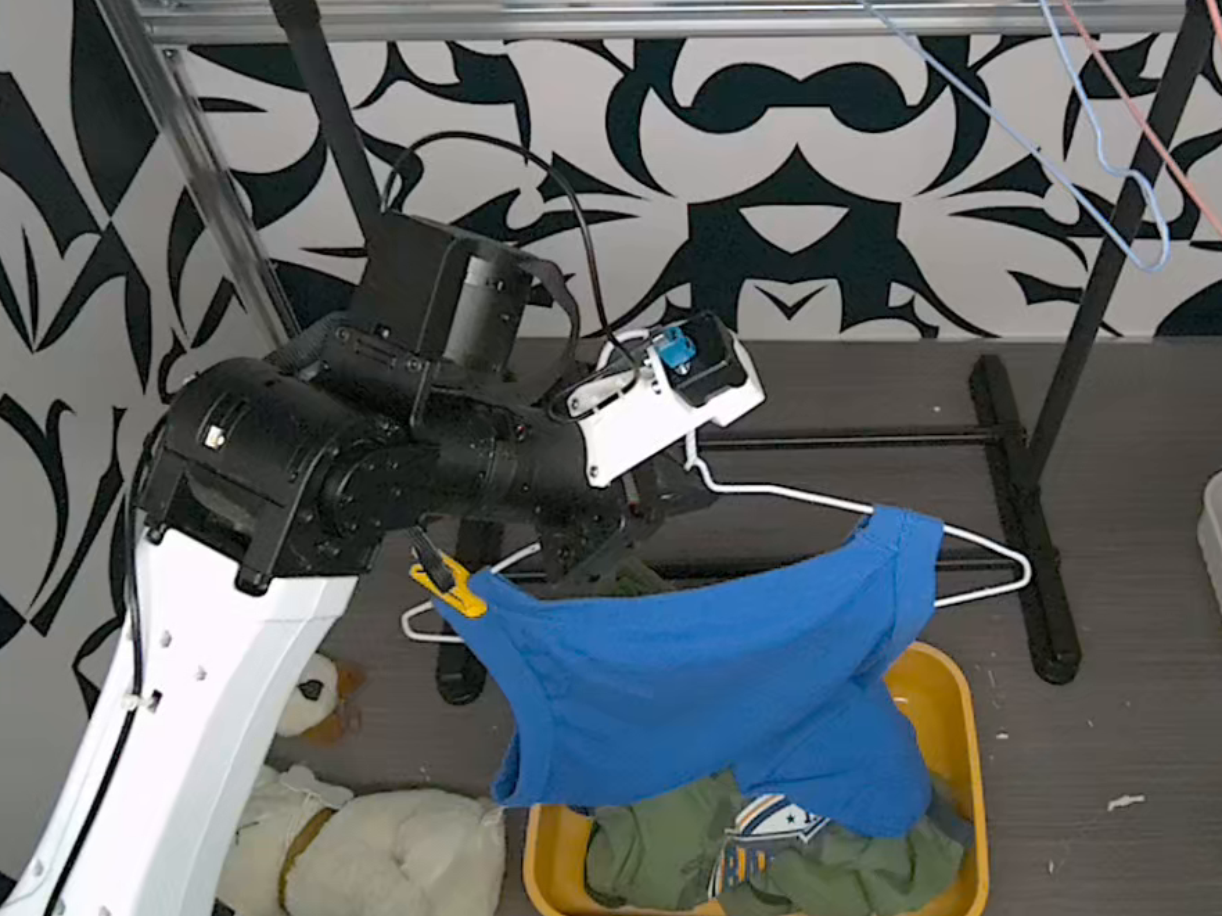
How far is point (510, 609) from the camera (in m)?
0.624
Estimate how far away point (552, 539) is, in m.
0.526
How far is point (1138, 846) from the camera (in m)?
0.875
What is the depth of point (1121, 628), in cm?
99.4
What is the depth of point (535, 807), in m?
0.814
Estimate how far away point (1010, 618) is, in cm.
101.8
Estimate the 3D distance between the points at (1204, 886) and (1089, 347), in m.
0.451
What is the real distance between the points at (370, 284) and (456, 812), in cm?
51.0
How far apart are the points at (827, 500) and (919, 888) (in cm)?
36.3
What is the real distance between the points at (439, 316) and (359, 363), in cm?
4.0
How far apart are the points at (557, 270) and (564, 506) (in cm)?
11.2
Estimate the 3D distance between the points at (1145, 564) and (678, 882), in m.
0.549
